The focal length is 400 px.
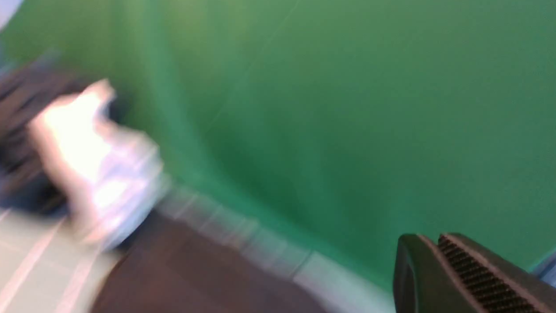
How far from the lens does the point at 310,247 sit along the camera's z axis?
0.733 meters

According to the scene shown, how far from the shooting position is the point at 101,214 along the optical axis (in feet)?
1.311

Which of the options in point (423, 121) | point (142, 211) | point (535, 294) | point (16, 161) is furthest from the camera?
point (423, 121)

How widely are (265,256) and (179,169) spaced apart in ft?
0.651

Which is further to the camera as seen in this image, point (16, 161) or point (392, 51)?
point (392, 51)

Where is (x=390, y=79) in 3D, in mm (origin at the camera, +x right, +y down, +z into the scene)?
(168, -114, 598)

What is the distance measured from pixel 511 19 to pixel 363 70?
210 mm

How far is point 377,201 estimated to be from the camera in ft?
2.282

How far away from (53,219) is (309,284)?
411 millimetres

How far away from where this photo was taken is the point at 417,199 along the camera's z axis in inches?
27.44

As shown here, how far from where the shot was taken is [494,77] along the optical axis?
0.597m

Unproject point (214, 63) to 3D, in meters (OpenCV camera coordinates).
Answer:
(-0.092, -0.134, 0.582)

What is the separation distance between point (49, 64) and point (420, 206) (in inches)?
23.46

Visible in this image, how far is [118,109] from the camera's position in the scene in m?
0.486

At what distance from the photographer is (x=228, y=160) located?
64.9cm

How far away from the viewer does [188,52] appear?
0.572 m

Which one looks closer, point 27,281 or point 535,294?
point 535,294

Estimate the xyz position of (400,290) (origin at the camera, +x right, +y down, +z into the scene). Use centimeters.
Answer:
(3.4, 3.7, 11.1)

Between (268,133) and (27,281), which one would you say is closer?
(27,281)

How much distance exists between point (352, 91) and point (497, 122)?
239 mm

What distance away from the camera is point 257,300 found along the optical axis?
0.552 meters

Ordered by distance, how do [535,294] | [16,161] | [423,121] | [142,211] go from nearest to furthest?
1. [535,294]
2. [16,161]
3. [142,211]
4. [423,121]

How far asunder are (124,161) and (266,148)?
0.870 feet
